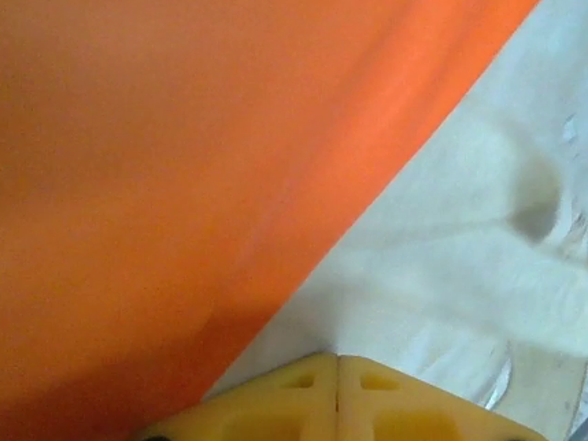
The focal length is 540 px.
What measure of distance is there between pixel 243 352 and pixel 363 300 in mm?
25

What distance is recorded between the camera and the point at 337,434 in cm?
6.7

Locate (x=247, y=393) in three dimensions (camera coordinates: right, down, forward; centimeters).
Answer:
(-0.6, 2.4, 7.8)

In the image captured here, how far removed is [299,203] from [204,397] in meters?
0.030

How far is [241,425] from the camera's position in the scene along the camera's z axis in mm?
74

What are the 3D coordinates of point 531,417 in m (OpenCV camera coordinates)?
(0.085, 0.070, 0.190)

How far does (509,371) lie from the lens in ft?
0.550

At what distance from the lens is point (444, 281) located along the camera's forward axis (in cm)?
11.2

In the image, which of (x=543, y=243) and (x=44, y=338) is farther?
(x=543, y=243)

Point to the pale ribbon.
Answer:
(547, 299)

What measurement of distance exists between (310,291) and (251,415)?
0.020 m

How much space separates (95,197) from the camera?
53 mm

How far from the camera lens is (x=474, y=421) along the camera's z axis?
0.226ft

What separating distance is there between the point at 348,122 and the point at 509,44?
40 mm

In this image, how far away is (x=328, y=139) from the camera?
0.071m

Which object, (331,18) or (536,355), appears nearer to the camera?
(331,18)

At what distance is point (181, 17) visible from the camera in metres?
0.051

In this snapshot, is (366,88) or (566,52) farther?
(566,52)
